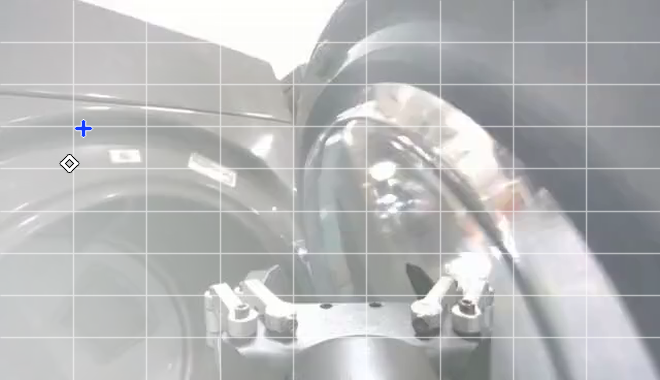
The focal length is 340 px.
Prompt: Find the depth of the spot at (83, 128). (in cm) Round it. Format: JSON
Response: {"value_cm": 37}

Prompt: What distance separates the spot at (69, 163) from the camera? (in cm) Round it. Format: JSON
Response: {"value_cm": 34}

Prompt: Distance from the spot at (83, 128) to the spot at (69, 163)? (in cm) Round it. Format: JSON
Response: {"value_cm": 5}

